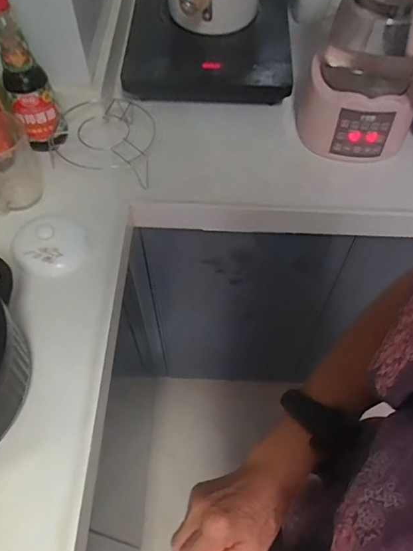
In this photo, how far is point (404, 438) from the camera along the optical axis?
223 millimetres

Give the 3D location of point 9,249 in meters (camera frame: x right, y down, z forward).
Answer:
(-0.269, -0.031, 0.632)

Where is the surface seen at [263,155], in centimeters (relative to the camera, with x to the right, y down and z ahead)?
(9.5, -19.0, 76.9)

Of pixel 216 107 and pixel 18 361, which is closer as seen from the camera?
pixel 18 361

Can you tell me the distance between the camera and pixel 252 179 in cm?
73.5

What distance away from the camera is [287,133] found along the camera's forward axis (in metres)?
0.80

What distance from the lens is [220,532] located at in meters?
0.32

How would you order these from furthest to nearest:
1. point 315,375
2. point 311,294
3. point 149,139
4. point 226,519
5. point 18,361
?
point 311,294 > point 149,139 > point 18,361 > point 315,375 > point 226,519

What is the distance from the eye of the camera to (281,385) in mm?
1225

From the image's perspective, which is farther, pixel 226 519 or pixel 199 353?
pixel 199 353

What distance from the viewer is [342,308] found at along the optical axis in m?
0.96

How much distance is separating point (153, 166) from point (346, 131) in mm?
298

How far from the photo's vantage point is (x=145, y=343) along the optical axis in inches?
44.25

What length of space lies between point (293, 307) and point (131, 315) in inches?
14.60

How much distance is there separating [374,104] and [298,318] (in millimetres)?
471

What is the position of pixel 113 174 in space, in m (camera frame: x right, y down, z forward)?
(-0.139, -0.146, 0.709)

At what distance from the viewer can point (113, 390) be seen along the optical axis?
121.2cm

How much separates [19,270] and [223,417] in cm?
79.4

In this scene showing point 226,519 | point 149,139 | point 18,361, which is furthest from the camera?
point 149,139

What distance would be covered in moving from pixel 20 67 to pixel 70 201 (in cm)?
18.3

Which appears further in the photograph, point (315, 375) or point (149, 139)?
point (149, 139)

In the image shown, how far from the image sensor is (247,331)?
105.8cm

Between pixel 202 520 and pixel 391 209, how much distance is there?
53.4 cm
